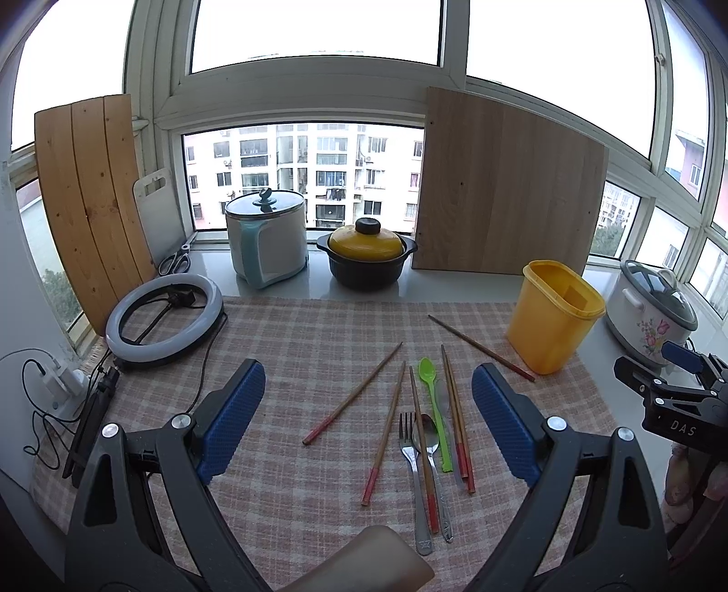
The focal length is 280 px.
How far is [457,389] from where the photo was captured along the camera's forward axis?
1.211ft

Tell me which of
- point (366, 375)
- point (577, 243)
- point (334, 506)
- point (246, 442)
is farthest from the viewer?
point (577, 243)

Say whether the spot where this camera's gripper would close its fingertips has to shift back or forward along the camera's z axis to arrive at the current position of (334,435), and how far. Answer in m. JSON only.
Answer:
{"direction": "forward", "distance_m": 0.174}

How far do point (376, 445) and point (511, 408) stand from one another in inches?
10.40

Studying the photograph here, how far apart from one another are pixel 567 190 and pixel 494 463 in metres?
0.654

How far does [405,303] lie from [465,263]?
0.218 m

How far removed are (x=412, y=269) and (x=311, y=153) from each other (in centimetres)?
37.2

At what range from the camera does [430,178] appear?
54.7cm

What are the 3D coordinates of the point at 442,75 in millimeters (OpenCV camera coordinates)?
(165, -456, 458)

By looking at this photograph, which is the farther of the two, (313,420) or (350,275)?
(350,275)

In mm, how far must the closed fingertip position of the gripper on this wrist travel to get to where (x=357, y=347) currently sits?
304

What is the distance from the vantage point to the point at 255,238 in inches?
17.90

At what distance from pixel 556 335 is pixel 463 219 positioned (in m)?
0.341

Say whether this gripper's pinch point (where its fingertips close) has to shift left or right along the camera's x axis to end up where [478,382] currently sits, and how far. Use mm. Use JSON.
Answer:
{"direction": "right", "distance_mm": 48}

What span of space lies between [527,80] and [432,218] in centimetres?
49.7

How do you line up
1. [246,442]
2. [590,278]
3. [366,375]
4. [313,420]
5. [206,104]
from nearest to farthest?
[246,442]
[313,420]
[366,375]
[206,104]
[590,278]

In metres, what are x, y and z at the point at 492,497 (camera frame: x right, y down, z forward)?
(0.146, 0.240, 0.231)

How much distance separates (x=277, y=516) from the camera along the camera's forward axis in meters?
0.210

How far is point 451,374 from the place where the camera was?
0.388 metres

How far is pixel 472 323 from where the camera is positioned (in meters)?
0.490

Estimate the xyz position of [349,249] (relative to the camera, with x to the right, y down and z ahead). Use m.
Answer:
(-0.030, -0.071, 0.513)

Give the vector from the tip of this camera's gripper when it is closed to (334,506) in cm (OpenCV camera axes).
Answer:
(-3.3, 19.5, 9.8)

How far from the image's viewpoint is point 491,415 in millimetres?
92

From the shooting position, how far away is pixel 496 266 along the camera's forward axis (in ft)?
2.125

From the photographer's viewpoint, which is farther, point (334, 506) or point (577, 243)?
point (577, 243)

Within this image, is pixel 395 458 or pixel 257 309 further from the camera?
pixel 257 309

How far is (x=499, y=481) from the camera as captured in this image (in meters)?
0.247
